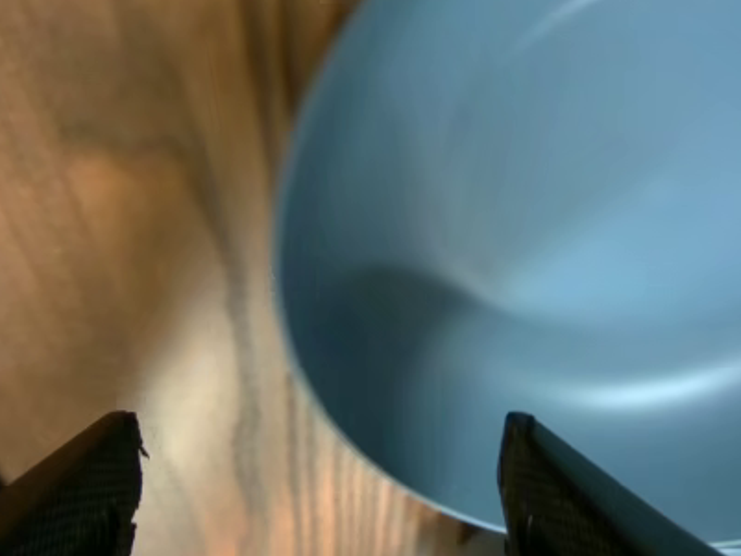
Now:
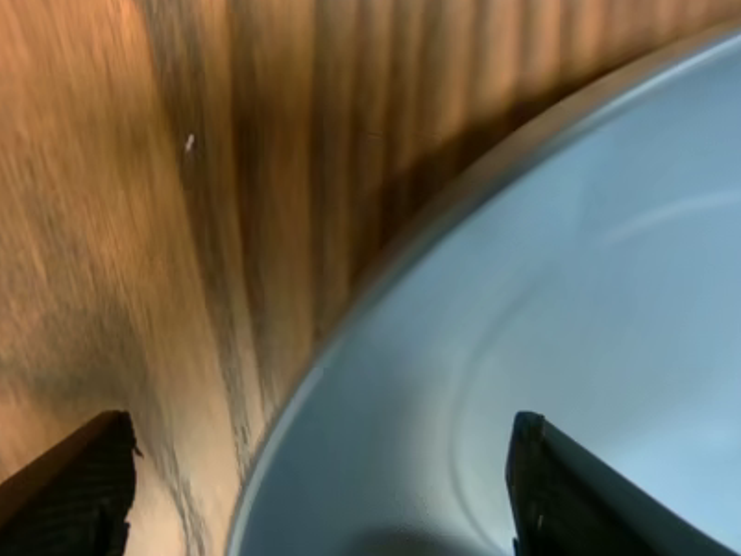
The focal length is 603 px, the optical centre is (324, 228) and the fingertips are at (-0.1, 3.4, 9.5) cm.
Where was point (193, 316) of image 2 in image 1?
[236, 82]
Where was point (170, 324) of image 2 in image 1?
[218, 88]
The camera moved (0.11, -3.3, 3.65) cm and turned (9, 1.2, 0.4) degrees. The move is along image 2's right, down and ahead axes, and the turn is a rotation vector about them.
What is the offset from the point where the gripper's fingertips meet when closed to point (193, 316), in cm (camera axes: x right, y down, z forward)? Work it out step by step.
Same point in image 1: (236, 82)
Lens distortion: small
Without the rotation = (236, 82) rotated by (-9, -1.2, -0.4) degrees = (225, 180)
Disparity in y = 180 - 316 = -136 px
Pixels from centre = 180 - 228 = -48 px
Depth = (focal length × move down - pixels from centre × move ahead) / disparity = (603 × (-3.3) - (-48) × 3.65) / (-136) = (-1989.9 - (-175.2)) / (-136) = -1814.7 / (-136) = 13.3 cm
Right of the camera = (x - centre x) × depth / focal length = (193 - 324) × 13.3 / 603 = -2.9 cm
Down from the camera = (y - centre y) × depth / focal length = (316 - 228) × 13.3 / 603 = 1.9 cm
From the fingertips = (right, down, depth) - fingertips = (-2.9, 1.9, 13.3) - (-0.1, 3.4, 9.5) = (-2.8, -1.5, 3.8) cm
If I closed now, would that point be between the fingertips? no
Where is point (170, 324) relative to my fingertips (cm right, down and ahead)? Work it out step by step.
Same point in image 1: (218, 88)
Lens distortion: small
Without the rotation = (218, 88) rotated by (-9, -1.2, -0.4) degrees = (207, 186)
Disparity in y = 186 - 324 = -138 px
Pixels from centre = 186 - 228 = -42 px
Depth = (focal length × move down - pixels from centre × move ahead) / disparity = (603 × (-3.3) - (-42) × 3.65) / (-138) = (-1989.9 - (-153.3)) / (-138) = -1836.6 / (-138) = 13.3 cm
Right of the camera = (x - centre x) × depth / focal length = (170 - 324) × 13.3 / 603 = -3.4 cm
Down from the camera = (y - centre y) × depth / focal length = (324 - 228) × 13.3 / 603 = 2.1 cm
From the fingertips = (right, down, depth) - fingertips = (-3.4, 2.1, 13.3) - (-0.1, 3.4, 9.5) = (-3.3, -1.3, 3.8) cm
If I closed now, would that point be between the fingertips? no
